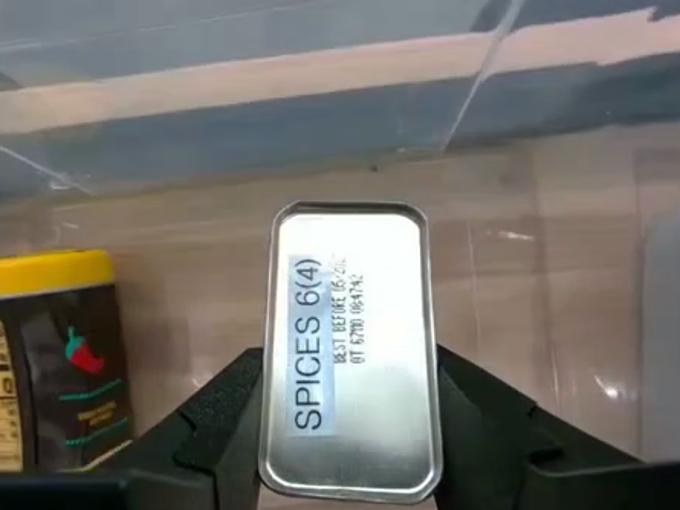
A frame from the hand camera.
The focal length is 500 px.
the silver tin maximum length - 56 millimeters
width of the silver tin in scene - 31 millimeters
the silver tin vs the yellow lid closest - the silver tin
